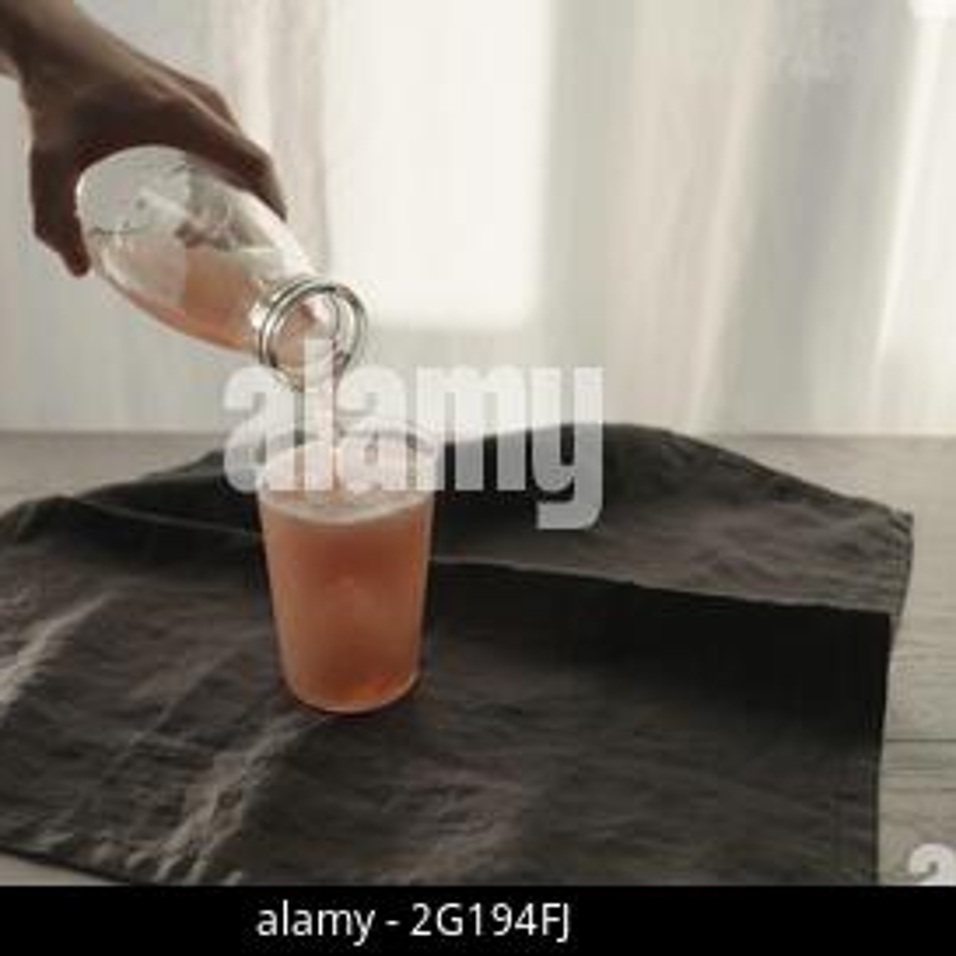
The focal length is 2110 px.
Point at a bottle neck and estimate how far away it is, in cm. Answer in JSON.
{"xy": [306, 327], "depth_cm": 93.8}
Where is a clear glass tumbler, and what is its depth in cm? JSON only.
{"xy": [348, 562], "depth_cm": 91.7}
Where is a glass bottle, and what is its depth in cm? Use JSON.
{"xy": [215, 260], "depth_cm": 97.2}
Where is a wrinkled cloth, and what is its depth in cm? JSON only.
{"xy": [442, 786], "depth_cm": 88.8}
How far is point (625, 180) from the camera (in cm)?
129.4
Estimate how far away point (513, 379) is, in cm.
136.5
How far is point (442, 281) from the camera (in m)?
1.337
